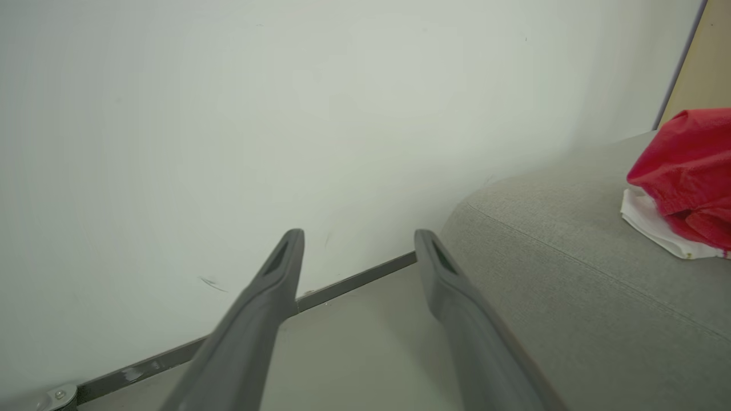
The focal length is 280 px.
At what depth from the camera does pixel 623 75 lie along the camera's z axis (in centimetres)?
103.9

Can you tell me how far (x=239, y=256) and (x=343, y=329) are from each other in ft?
1.005

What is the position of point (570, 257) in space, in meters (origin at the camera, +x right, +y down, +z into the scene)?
(0.276, 0.052, 0.365)

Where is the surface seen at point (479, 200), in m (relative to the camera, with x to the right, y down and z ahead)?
(0.209, -0.034, 0.507)

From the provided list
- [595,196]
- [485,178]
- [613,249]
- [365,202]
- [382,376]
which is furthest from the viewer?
[485,178]

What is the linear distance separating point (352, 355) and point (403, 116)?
56.0 centimetres

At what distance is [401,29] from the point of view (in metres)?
0.548

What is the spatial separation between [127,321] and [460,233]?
0.668 m

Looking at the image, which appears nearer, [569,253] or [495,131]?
[569,253]

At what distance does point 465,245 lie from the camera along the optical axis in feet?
1.641

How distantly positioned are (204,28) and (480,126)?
0.676 meters

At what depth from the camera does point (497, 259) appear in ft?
1.459

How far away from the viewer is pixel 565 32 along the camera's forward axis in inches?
30.24

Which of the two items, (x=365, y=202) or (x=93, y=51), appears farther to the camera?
(x=365, y=202)

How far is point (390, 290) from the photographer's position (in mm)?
796

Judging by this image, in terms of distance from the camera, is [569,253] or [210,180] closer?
[569,253]

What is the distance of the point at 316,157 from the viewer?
581 mm

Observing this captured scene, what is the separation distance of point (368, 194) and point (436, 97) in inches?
11.18

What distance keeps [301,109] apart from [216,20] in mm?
185

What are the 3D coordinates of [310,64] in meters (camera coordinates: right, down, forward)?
(-0.099, -0.282, 0.499)

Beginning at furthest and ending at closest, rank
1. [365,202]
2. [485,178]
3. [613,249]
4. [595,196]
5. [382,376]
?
[485,178], [365,202], [382,376], [595,196], [613,249]

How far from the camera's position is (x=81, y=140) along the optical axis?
1.279 feet

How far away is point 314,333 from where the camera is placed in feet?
2.225
